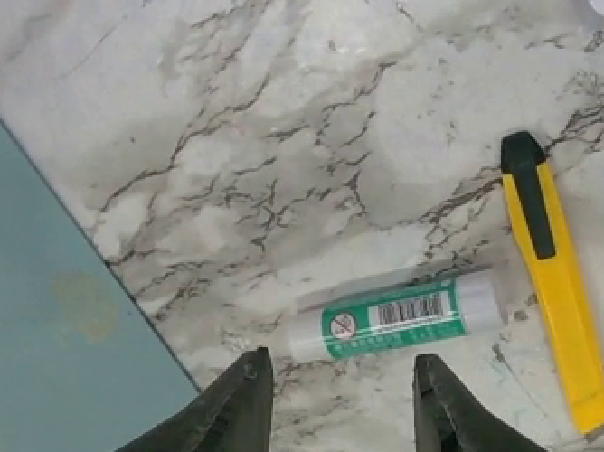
Query: Okay, how far behind the surface at column 344, row 447 does the surface at column 73, row 440 sit?
Result: 4.2 cm
Query: Which is closest to the camera between the surface at column 331, row 445 and the surface at column 528, row 123?
Result: the surface at column 528, row 123
Query: Is it the surface at column 386, row 244 or the surface at column 100, row 333 that's farther from the camera?
Result: the surface at column 100, row 333
Query: Range to the surface at column 2, row 122?
Result: 27.9 cm
